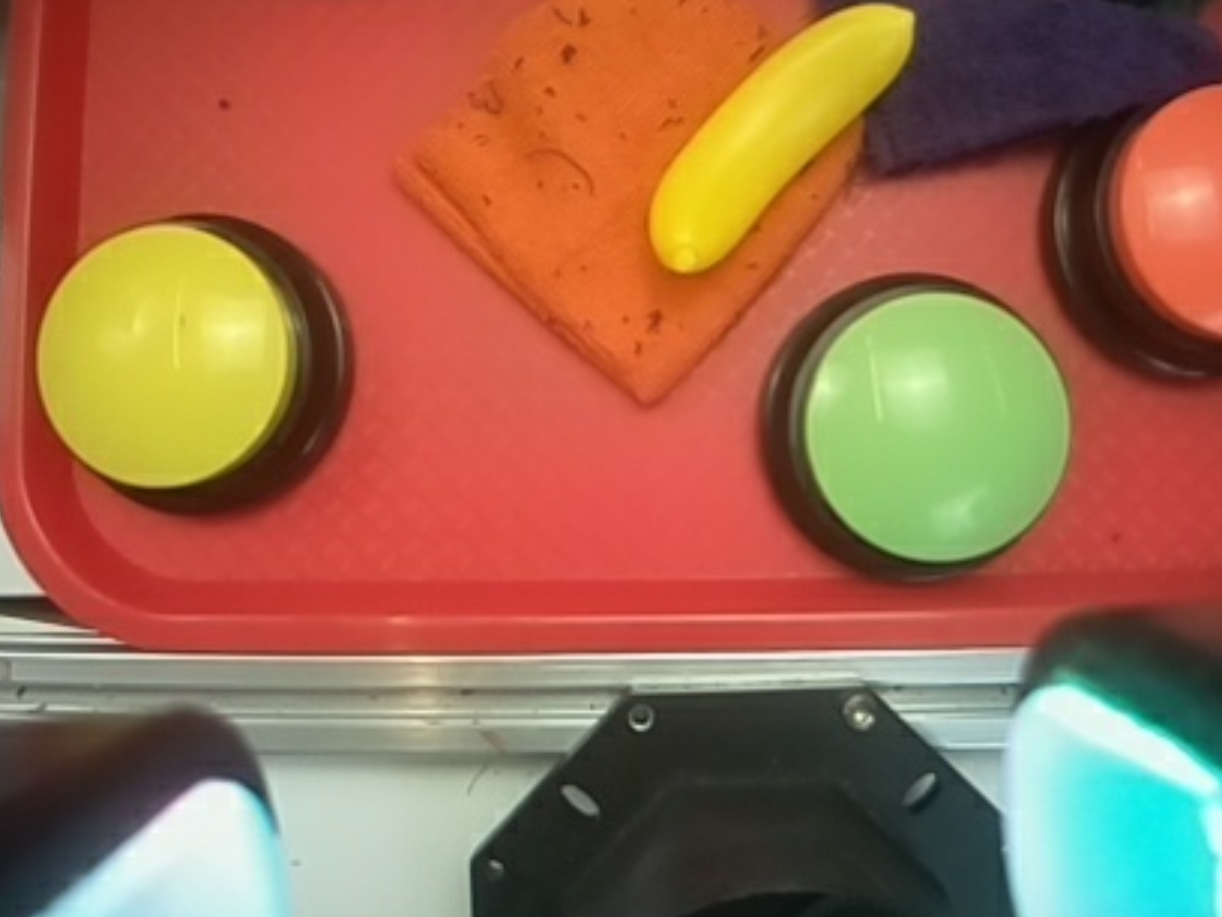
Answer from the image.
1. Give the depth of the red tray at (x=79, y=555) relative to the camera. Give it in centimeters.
Around 27.0 cm.
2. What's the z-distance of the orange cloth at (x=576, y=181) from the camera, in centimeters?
Maybe 27.0 cm.
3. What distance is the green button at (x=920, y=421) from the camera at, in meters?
Estimated at 0.253 m.
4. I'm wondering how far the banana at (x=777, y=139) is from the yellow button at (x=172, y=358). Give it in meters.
Around 0.165 m.
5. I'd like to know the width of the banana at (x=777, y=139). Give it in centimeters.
Approximately 2.7 cm.
